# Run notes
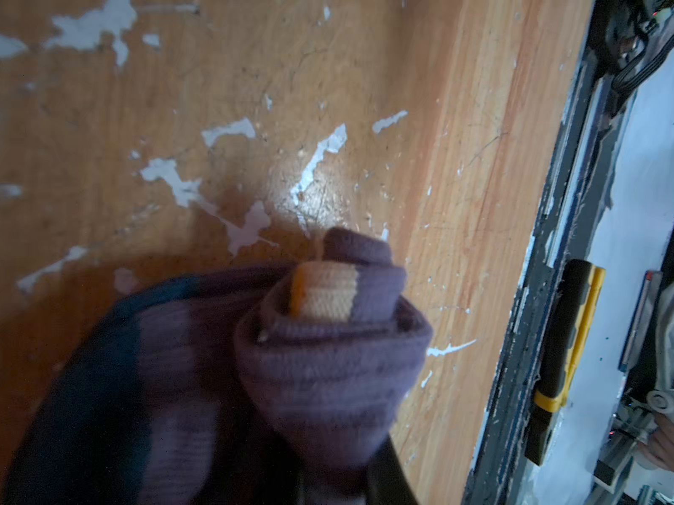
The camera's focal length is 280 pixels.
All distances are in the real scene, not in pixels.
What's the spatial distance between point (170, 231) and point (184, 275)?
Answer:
~0.5 inches
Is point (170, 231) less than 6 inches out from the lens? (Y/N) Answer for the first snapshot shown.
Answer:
Y
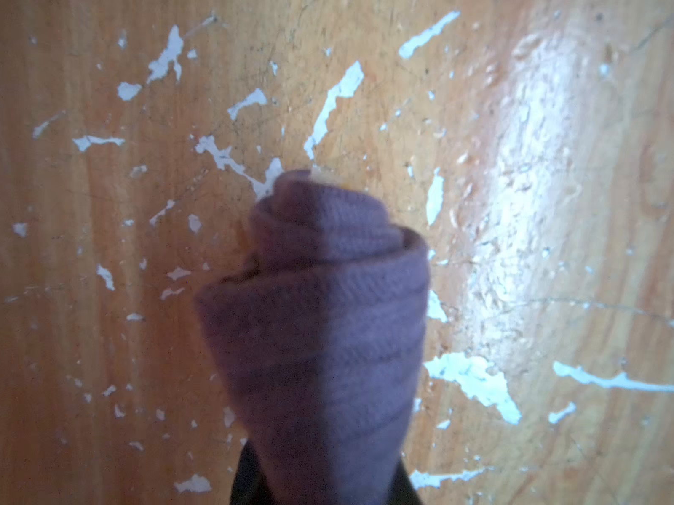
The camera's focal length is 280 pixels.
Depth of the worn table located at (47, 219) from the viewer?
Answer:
~4.6 inches
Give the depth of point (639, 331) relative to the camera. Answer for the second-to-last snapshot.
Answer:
~19.4 inches
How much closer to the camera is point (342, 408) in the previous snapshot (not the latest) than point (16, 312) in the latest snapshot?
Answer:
2.6 inches
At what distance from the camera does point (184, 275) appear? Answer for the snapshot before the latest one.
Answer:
~3.1 inches
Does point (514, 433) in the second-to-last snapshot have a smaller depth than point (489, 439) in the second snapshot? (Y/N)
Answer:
N
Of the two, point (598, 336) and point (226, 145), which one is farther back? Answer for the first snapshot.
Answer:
point (598, 336)
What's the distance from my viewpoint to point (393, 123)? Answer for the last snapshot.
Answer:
~3.7 inches
